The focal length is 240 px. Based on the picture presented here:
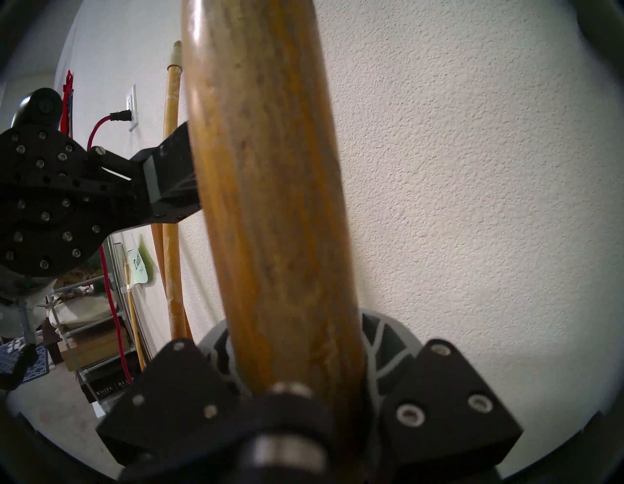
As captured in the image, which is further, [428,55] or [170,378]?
[428,55]

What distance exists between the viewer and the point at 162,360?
0.223ft

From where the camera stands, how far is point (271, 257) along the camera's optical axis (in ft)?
0.20

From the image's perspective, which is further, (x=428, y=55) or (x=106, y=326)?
(x=106, y=326)

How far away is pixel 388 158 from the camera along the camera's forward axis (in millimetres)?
253

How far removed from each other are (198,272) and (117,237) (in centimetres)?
56.2

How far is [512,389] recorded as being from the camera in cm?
21.9

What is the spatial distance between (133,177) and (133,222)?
2.5 centimetres

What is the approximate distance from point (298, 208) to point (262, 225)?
0.034 feet

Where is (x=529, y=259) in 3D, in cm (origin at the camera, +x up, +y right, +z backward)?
(-2.2, 21.3, -19.6)

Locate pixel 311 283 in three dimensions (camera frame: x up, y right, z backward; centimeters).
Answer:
(-1.2, 0.1, -6.3)

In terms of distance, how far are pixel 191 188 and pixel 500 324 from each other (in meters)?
0.31

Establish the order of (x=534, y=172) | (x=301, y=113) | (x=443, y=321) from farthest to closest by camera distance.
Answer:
(x=443, y=321) → (x=534, y=172) → (x=301, y=113)

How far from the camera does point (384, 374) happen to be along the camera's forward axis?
68mm

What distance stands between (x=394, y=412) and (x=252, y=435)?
3.3 centimetres

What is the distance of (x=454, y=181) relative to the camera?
222 millimetres

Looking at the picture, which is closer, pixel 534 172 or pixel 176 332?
pixel 534 172

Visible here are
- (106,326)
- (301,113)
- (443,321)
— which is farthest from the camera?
(106,326)

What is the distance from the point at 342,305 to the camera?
6.7 cm

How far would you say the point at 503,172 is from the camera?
0.20 m

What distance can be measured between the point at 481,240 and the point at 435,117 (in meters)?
0.13

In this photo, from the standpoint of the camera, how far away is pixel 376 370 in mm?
70

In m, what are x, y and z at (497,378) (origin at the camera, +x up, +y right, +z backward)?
(-0.165, 0.220, -0.229)
